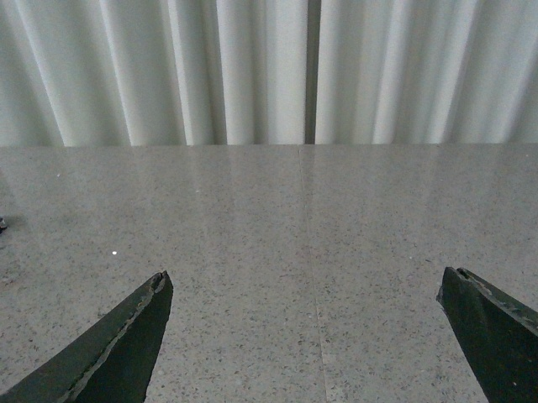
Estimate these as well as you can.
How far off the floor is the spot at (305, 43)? 7.2 inches.
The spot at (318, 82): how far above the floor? 4.6 inches.
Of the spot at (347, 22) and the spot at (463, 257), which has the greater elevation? The spot at (347, 22).
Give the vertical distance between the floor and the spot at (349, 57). 6.2 inches.
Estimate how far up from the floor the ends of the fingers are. 6.4 inches.
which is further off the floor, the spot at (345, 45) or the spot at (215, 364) The spot at (345, 45).
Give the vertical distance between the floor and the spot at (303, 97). 3.5 inches.
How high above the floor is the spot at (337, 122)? 1.5 inches.
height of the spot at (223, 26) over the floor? 8.3 inches.
